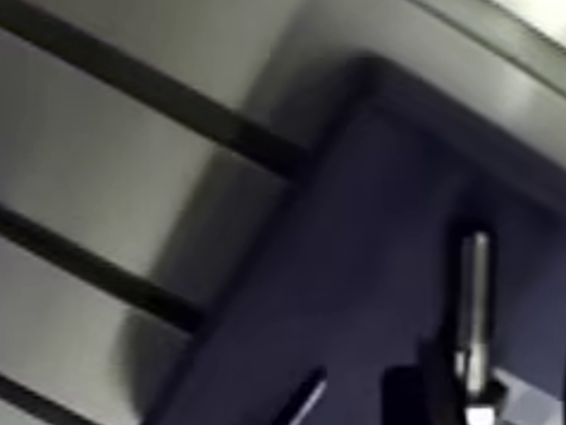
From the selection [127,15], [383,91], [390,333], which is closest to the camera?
[383,91]

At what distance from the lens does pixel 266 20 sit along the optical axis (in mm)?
193

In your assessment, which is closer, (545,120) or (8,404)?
(545,120)

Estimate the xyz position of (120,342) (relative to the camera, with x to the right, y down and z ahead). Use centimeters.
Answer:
(-4.2, 3.3, 23.4)

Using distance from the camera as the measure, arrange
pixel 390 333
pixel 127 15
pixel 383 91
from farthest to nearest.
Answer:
pixel 390 333
pixel 127 15
pixel 383 91

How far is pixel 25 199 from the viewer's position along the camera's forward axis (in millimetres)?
218

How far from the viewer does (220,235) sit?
0.711ft

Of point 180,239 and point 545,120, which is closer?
point 545,120

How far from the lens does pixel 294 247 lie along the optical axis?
19.6 cm

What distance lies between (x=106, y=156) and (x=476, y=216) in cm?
8.6

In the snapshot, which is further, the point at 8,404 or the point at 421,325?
the point at 8,404

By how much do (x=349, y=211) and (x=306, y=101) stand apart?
0.085 feet

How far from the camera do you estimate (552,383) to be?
218mm

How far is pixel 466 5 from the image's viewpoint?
0.631 feet

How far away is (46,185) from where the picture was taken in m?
0.216

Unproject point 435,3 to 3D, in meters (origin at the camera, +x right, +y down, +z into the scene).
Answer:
(0.032, -0.045, 0.192)

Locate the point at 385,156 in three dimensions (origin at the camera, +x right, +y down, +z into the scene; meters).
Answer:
(0.022, -0.012, 0.196)

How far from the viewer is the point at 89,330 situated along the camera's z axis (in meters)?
0.234

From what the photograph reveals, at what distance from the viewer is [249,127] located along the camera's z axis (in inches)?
8.21

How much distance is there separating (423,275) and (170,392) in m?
0.064

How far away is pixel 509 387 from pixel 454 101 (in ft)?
0.245

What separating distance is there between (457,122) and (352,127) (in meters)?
0.022

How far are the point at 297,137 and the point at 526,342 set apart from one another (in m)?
0.074
